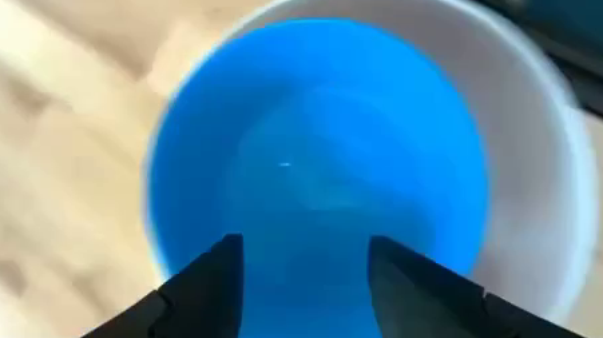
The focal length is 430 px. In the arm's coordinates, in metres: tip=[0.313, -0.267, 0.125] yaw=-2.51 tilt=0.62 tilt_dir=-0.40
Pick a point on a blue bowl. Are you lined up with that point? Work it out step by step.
Blue bowl: pixel (318, 170)
Going straight down, the gripper lands at: (350, 263)
Error right in the picture ≈ -0.012 m
Error up in the picture ≈ 0.037 m
Picture right, in the arm's axes = (cos(yaw), sin(yaw)) = (cos(-2.51), sin(-2.51)) = (-0.807, -0.590)
Picture up, in the arm's axes = (-sin(yaw), cos(yaw)) = (0.590, -0.807)
Move = error right × picture right + error up × picture up = -0.012 × (-0.807, -0.590) + 0.037 × (0.590, -0.807) = (0.032, -0.023) m
New position = tip + move = (0.313, -0.267) + (0.032, -0.023) = (0.345, -0.290) m
Length of the move = √(0.032² + (-0.023)²) = 0.039 m
Lined up (within 0.02 m)? 0.039 ≥ 0.02, so no
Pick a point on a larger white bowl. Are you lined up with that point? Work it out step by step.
Larger white bowl: pixel (539, 170)
Going straight down, the gripper lands at: (350, 263)
Error right in the picture ≈ 0.066 m
Error up in the picture ≈ 0.031 m
Picture right, in the arm's axes = (cos(yaw), sin(yaw)) = (cos(-2.51), sin(-2.51)) = (-0.807, -0.590)
Picture up, in the arm's axes = (-sin(yaw), cos(yaw)) = (0.590, -0.807)
Move = error right × picture right + error up × picture up = 0.066 × (-0.807, -0.590) + 0.031 × (0.590, -0.807) = (-0.035, -0.064) m
New position = tip + move = (0.313, -0.267) + (-0.035, -0.064) = (0.278, -0.331) m
Length of the move = √((-0.035)² + (-0.064)²) = 0.073 m
Lined up (within 0.02 m)? 0.073 ≥ 0.02, so no
